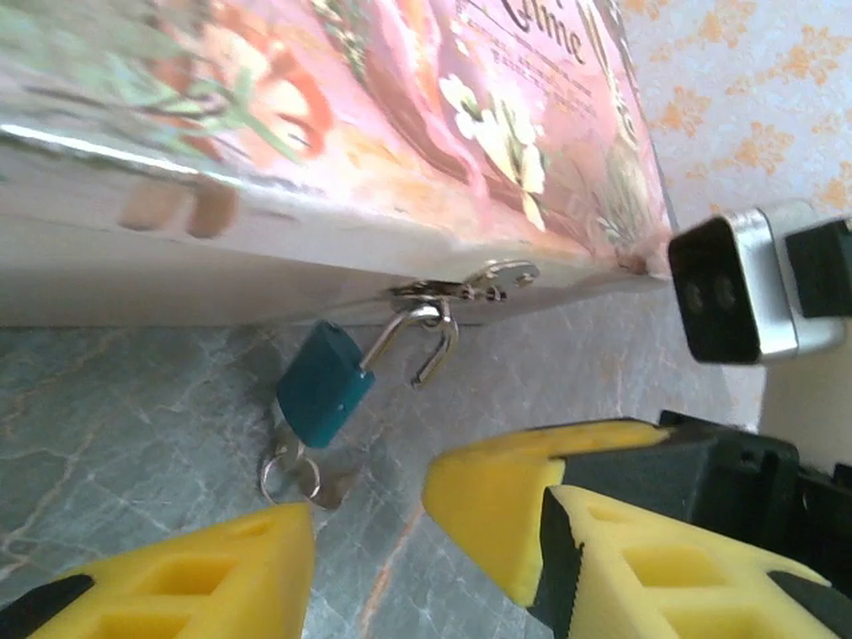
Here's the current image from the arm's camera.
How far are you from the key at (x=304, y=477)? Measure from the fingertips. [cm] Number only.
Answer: 7.2
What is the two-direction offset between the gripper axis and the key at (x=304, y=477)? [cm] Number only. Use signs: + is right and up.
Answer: (-3.6, -3.7)
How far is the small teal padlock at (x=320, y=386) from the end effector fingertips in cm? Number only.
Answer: 5.0
